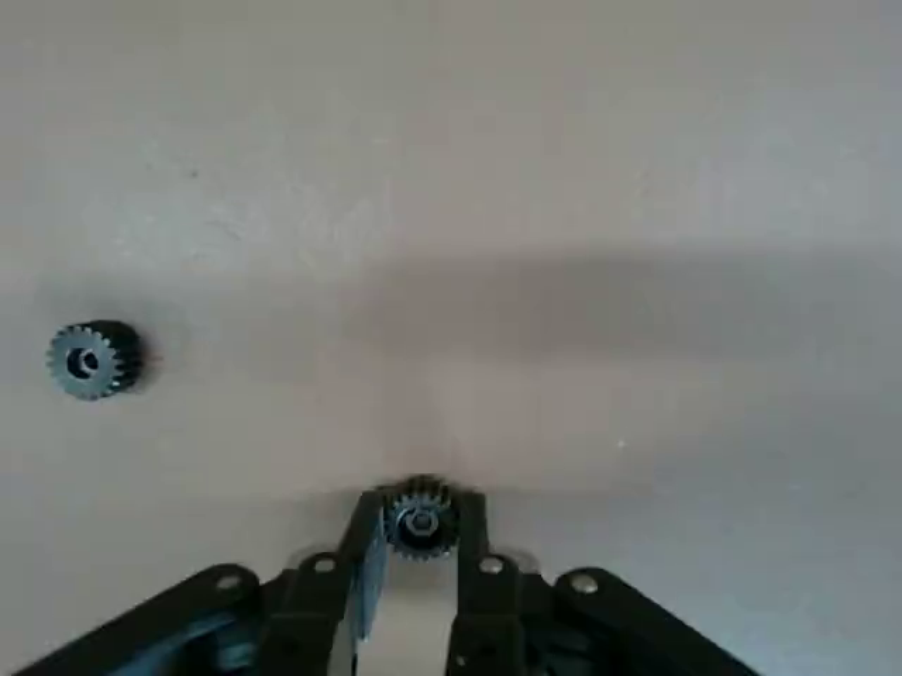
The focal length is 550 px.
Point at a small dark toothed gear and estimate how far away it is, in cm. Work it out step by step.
Location: (95, 358)
Endpoints: (89, 323), (102, 398)
Size in the image = sqrt((102 - 89)^2 + (398 - 323)^2) = 76 px
Physical size ≈ 2.1 cm
Depth = focal length * physical size / size in the image = 550 * 2.1 / 76 = 15.2 cm
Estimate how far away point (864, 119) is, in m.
0.145
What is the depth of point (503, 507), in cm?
16.4
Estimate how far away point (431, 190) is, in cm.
15.0
